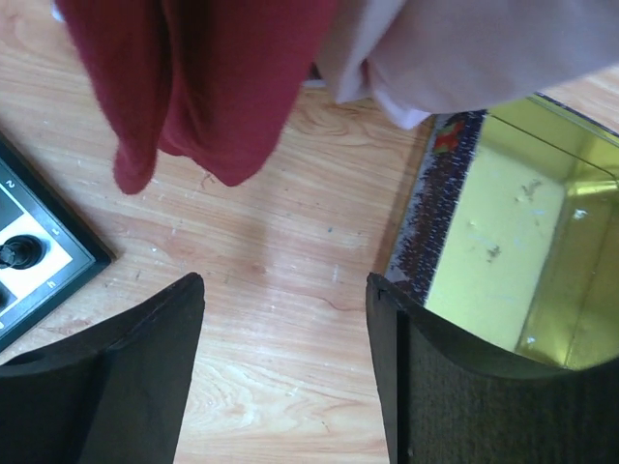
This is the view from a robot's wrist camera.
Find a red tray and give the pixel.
No red tray visible

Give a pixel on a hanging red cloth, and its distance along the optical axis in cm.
(204, 87), 11 centimeters

